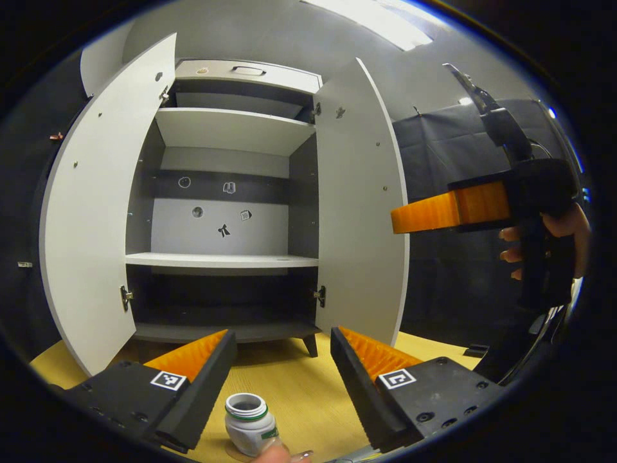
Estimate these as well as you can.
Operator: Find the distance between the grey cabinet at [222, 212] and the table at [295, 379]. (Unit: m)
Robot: 0.655 m
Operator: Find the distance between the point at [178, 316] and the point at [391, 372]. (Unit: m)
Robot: 0.626 m
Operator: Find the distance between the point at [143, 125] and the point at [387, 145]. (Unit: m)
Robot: 0.536 m
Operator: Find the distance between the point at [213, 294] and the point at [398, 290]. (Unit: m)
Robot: 0.614 m
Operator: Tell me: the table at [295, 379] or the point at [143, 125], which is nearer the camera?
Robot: The point at [143, 125]
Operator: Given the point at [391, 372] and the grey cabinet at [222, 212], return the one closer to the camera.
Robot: The point at [391, 372]
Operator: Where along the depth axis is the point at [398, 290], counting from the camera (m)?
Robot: 0.295 m
